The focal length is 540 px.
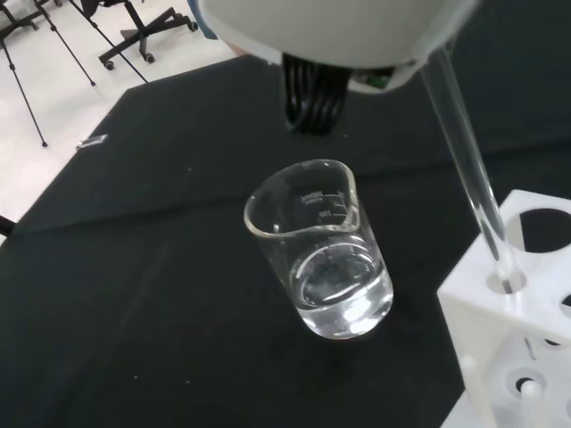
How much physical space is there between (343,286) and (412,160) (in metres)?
0.17

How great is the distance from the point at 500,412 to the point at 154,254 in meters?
0.32

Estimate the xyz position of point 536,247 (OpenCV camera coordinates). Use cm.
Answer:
(15.5, 2.1, 34.4)

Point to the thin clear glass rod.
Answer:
(468, 163)

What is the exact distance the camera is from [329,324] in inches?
13.36

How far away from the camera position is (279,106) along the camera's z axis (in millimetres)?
623

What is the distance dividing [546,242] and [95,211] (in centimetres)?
45.0

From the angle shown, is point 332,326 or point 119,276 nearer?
point 332,326

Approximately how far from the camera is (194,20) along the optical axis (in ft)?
11.31

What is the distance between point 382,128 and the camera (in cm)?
51.1

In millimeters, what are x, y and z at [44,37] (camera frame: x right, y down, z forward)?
(-2160, -1569, 4869)

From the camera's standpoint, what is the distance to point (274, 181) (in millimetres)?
335

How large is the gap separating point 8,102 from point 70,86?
2.007 feet

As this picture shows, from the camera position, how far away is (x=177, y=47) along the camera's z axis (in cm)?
329.0

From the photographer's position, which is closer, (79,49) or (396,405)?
(396,405)

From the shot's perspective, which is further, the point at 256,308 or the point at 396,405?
the point at 256,308

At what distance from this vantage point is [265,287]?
16.10 inches

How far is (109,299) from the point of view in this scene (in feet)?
1.54
